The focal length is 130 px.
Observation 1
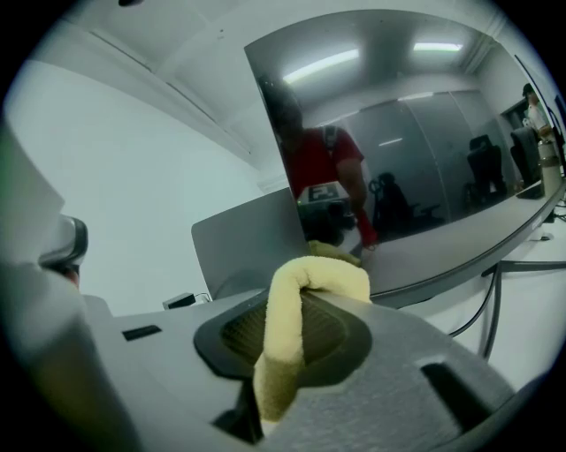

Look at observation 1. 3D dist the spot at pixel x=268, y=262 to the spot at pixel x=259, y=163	3.70 meters
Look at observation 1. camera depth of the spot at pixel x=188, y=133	1.33 meters
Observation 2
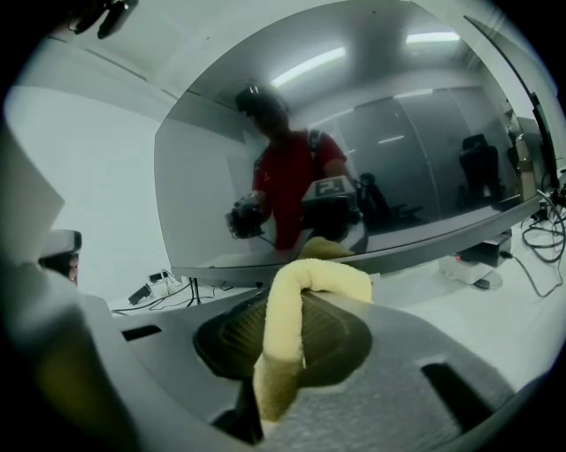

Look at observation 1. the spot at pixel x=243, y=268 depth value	0.27 meters
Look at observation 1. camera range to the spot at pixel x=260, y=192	3.08 meters
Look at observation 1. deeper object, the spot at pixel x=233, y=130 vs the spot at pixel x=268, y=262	The spot at pixel x=233, y=130
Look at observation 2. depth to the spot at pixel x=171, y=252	0.45 meters
